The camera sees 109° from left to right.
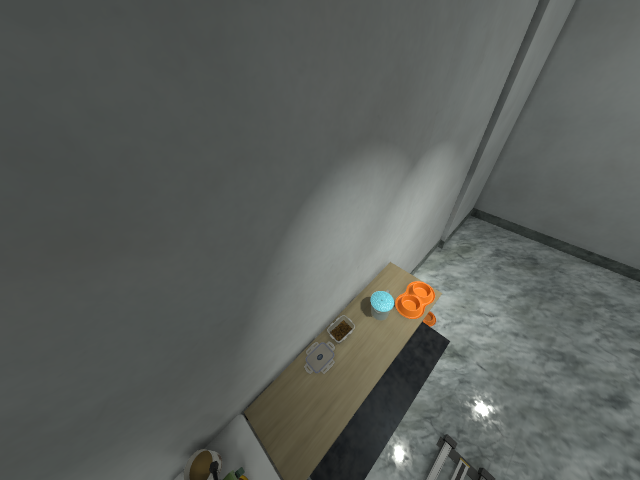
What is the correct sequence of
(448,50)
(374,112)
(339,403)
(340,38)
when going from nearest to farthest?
1. (340,38)
2. (374,112)
3. (448,50)
4. (339,403)

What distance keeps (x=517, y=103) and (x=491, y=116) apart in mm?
455

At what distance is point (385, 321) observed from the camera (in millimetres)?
1326

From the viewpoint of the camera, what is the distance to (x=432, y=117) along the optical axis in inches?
41.21

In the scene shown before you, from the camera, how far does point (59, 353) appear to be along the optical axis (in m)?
0.428

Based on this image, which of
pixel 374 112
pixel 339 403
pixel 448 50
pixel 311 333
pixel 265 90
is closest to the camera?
pixel 265 90

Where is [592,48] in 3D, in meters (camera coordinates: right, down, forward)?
(2.030, -1.426, 1.704)

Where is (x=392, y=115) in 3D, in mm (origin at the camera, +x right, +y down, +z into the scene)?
(259, -445, 818)

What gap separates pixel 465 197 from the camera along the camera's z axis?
2270 mm

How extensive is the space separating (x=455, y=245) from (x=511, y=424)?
169.7 centimetres

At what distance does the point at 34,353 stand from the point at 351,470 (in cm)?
152.7

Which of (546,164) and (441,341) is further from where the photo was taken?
(546,164)

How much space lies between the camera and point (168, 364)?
63.2 cm

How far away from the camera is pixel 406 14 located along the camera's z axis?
0.635m

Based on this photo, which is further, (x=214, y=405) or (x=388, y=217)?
(x=388, y=217)

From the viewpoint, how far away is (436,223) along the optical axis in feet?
7.043

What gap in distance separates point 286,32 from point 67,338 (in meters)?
0.710

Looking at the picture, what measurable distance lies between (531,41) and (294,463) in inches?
101.52

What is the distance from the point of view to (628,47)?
1.599 meters

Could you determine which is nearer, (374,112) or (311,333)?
(374,112)

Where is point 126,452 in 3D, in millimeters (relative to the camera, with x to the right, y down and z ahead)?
(-575, 632, 680)

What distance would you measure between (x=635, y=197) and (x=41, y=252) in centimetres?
352.7

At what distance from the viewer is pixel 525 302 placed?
2185 millimetres
